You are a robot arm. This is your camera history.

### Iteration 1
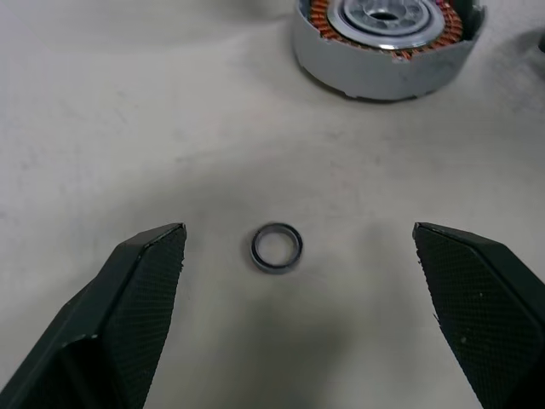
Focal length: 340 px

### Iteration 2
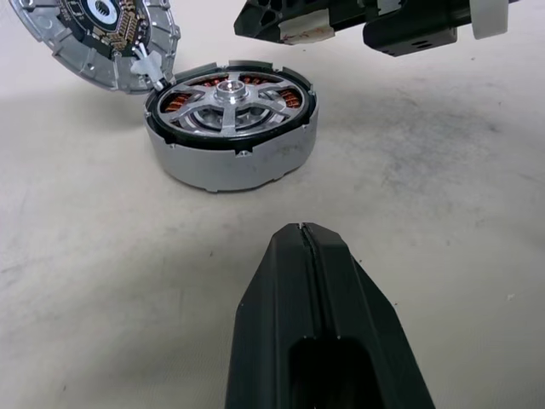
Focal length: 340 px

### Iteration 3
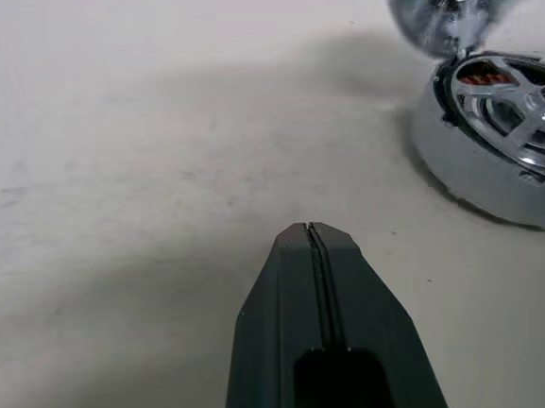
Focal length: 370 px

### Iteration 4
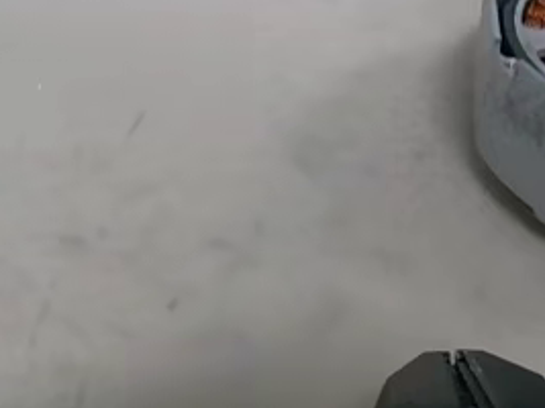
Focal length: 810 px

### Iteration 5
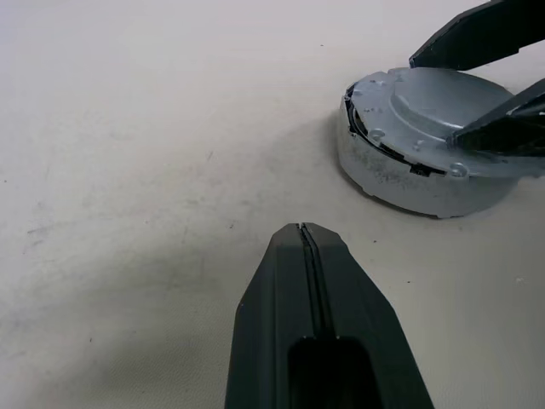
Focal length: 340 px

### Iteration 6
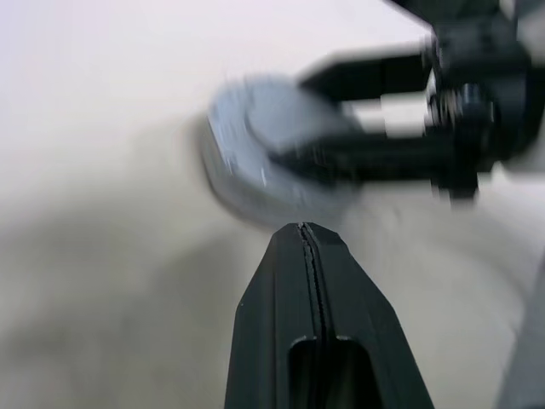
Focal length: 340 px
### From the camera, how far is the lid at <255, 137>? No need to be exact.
The lid at <255, 137> sits about 6 inches away.

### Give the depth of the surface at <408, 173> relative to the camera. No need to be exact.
Estimated at 5 inches.

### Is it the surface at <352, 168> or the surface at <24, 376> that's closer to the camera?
It's the surface at <24, 376>.

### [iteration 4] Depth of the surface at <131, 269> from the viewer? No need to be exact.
5 inches.

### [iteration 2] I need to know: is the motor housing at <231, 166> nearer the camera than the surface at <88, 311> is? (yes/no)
no

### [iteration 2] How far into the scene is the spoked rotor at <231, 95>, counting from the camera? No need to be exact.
It's 7 inches away.

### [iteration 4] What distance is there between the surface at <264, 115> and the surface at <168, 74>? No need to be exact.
Estimated: 1 inch.

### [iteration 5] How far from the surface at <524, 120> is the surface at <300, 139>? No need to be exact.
Roughly 4 inches.

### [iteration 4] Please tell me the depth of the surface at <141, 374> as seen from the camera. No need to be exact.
Roughly 4 inches from the viewpoint.

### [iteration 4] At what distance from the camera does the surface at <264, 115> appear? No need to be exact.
6 inches, roughly.

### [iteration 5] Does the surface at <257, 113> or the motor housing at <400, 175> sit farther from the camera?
The surface at <257, 113> is the more distant one.

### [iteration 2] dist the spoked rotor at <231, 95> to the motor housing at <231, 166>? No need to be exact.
About 2 inches apart.

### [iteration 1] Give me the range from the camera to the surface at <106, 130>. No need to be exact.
The depth is 6 inches.

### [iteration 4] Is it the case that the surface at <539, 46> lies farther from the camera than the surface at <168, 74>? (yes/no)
no

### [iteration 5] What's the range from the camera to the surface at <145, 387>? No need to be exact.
I'd say 4 inches.

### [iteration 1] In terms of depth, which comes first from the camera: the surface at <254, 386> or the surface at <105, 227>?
The surface at <254, 386> sits closer.

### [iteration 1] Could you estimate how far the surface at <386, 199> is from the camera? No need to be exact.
Depth: 5 inches.

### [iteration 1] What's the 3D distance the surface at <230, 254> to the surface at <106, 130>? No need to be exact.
It's about 4 inches.

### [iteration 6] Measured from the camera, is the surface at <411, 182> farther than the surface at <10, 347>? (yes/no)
yes

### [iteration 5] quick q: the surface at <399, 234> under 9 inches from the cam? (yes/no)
yes

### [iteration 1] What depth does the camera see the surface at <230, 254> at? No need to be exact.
I'd estimate 5 inches.

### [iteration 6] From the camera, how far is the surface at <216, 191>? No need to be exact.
It's roughly 7 inches from the lens.

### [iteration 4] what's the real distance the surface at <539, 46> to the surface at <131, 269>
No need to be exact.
Estimated: 3 inches.

